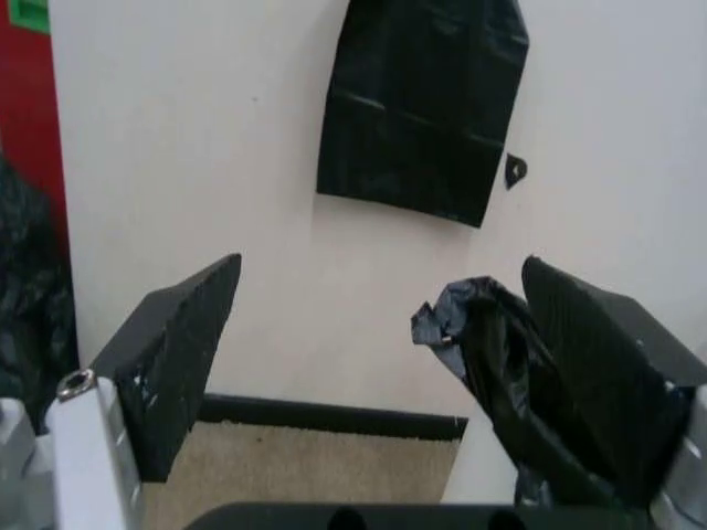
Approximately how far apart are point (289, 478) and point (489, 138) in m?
0.600

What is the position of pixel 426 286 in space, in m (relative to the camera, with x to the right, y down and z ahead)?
(0.149, 0.031, 0.723)

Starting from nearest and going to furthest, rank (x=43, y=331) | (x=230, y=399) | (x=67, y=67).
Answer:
(x=67, y=67) → (x=43, y=331) → (x=230, y=399)

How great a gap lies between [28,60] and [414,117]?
649mm

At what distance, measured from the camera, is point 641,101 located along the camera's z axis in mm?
656

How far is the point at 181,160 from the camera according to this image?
1.871 feet

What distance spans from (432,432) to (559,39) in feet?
2.144

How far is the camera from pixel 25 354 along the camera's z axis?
571mm

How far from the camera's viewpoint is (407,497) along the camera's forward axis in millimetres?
726

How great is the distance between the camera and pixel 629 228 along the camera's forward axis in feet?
2.449

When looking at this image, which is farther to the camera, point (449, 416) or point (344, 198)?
point (449, 416)

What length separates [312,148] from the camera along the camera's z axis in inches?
23.46

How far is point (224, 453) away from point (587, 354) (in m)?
0.734

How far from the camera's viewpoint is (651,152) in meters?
0.695

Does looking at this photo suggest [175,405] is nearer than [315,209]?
Yes

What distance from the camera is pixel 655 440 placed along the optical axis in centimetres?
7.4

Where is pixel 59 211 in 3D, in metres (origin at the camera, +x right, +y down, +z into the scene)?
(-0.535, -0.074, 0.644)

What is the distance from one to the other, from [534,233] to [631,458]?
71.2cm

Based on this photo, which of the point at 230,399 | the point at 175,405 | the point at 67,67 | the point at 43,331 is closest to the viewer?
the point at 175,405

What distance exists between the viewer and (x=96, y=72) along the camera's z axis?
512mm

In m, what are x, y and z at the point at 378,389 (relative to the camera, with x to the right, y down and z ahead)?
(0.056, 0.205, 0.794)

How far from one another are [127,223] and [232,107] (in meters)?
0.232
